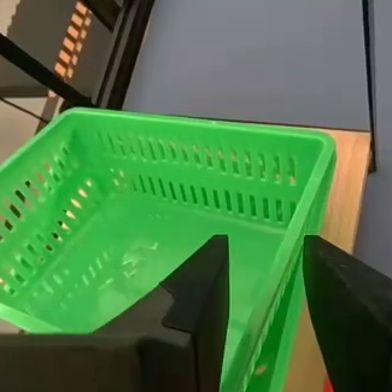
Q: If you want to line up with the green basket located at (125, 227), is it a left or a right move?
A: left
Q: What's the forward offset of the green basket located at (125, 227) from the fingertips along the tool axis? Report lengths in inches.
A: 4.0 inches
